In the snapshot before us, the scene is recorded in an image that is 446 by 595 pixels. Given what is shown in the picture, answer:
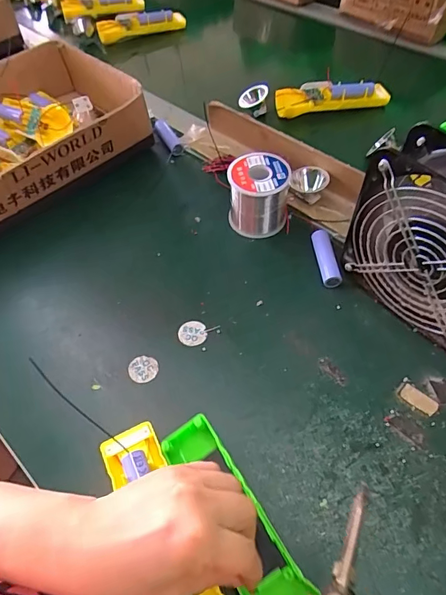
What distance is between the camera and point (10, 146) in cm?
55.6

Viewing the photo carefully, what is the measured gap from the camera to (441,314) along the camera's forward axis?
35.4 cm

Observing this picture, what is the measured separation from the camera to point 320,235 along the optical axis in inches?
17.85

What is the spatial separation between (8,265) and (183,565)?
0.383 meters

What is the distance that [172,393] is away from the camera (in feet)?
1.218

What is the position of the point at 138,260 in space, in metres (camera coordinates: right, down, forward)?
(-0.094, -0.041, 0.466)

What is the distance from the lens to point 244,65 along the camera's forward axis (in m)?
1.172

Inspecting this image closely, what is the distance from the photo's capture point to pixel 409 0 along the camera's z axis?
2.296ft

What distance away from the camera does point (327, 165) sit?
483 mm

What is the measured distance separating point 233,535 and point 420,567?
0.148 meters

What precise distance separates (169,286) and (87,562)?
0.266 meters

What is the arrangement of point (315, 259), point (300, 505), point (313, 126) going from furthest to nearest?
point (313, 126), point (315, 259), point (300, 505)

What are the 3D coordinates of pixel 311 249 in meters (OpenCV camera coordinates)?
(0.094, -0.051, 0.450)

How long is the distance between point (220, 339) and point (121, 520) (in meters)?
0.199

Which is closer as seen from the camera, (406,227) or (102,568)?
(102,568)

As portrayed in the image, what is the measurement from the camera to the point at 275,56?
1.052m

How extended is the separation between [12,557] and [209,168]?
44.7cm

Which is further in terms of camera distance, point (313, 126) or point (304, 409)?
point (313, 126)

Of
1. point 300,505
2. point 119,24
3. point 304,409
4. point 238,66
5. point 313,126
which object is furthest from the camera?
point 238,66

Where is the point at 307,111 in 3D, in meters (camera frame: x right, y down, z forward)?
(0.121, -0.266, 0.604)

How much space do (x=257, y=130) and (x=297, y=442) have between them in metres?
0.379

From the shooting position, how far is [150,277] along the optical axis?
1.471ft

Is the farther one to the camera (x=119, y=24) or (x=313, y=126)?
(x=119, y=24)
